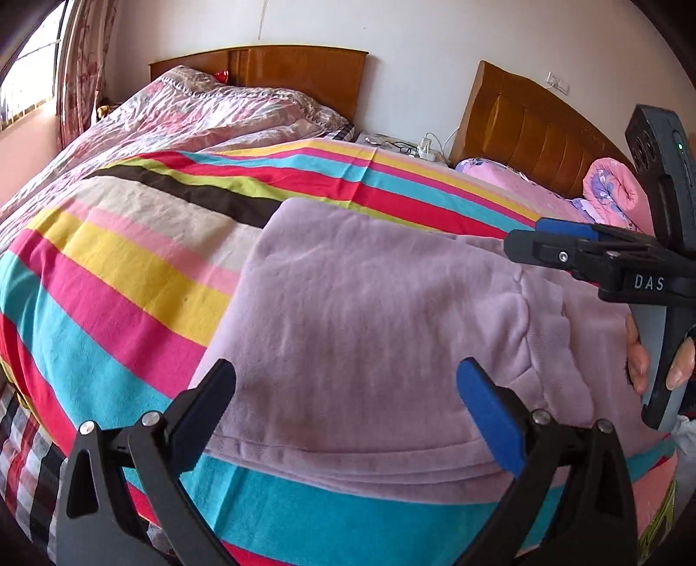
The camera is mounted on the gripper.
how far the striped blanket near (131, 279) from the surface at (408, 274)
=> roughly 219 mm
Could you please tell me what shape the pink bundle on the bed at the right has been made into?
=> A rounded roll
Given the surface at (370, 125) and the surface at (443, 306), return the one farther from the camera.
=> the surface at (370, 125)
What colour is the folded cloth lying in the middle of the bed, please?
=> Pale mauve or dusty pink
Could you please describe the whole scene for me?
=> This is a bedroom with wooden headboards against a pale wall and a curtained window on the left. A folded cloth lies on a brightly striped cover in the foreground, with patterned bedding behind it. Black gripper fingers reach in from the bottom, and a hand holds a black device marked "DAS" on the right.
